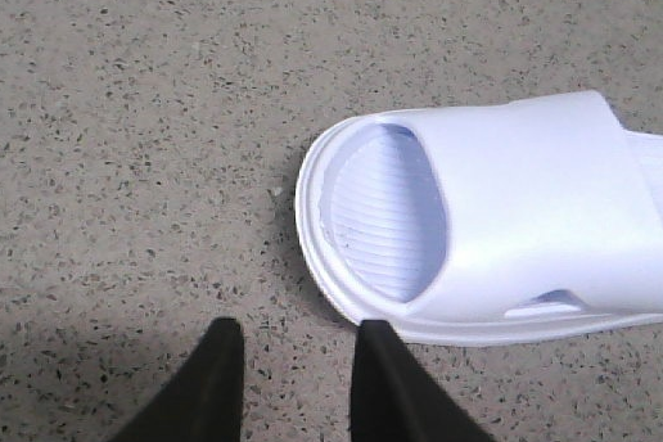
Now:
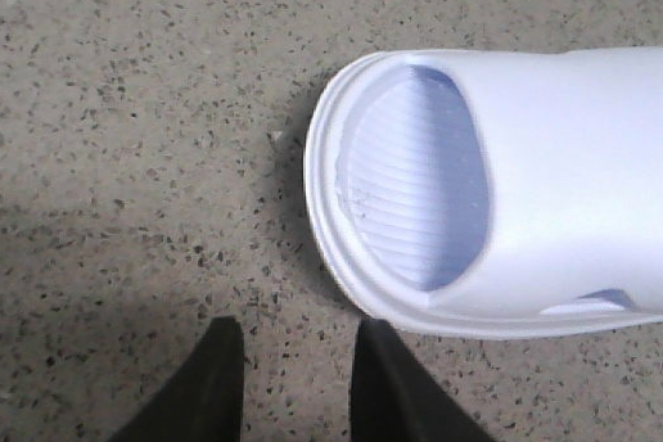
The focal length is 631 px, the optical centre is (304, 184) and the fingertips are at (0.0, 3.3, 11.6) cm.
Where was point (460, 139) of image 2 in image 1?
[429, 181]
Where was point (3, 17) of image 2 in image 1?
[53, 116]
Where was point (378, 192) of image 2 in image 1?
[359, 226]
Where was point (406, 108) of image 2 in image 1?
[380, 159]
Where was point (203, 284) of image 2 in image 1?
[222, 313]
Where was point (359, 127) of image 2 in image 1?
[339, 176]
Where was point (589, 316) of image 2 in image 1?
[551, 318]
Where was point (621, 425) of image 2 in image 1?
[600, 418]
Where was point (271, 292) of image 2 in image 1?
[279, 316]
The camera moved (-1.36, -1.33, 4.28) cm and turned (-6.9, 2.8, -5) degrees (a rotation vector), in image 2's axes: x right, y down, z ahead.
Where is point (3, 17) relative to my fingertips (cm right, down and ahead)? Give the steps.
Match in image 1: (53, 116)
Lens distortion: small, but there's too little parallax to triangulate reliably
Estimated depth ≈ 18.7 cm
Right of the camera = (x − centre x) × depth / focal length = (3 − 304) × 18.7 / 631 = -8.9 cm
Down from the camera = (y − centre y) × depth / focal length = (17 − 184) × 18.7 / 631 = -4.9 cm
Offset = (right, down, depth) − fingertips = (-8.9, -4.9, 18.7) − (0.0, 3.3, 11.6) = (-8.9, -8.2, 7.1) cm
Is that point where the fingertips would close? no
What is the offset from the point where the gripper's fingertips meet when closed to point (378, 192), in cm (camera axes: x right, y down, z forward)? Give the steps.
Match in image 1: (359, 226)
Lens distortion: small
Without the rotation = (359, 226) rotated by (6.9, -2.8, 5) degrees = (327, 153)
Parallax in x = 327 − 378 = -51 px
Pixels from centre = 327 − 304 = 23 px
Depth = (focal length × move right − pixels from centre × move ahead) / parallax = (631 × (-1.36) − 23 × 4.28) / (-51) = (-858.16 − 98.44) / (-51) = -956.6 / (-51) = 18.8 cm
Right of the camera = (x − centre x) × depth / focal length = (378 − 304) × 18.8 / 631 = 2.2 cm
Down from the camera = (y − centre y) × depth / focal length = (192 − 184) × 18.8 / 631 = 0.2 cm
Offset = (right, down, depth) − fingertips = (2.2, 0.2, 18.8) − (0.0, 3.3, 11.6) = (2.2, -3.1, 7.2) cm
Is that point where the fingertips would close? no
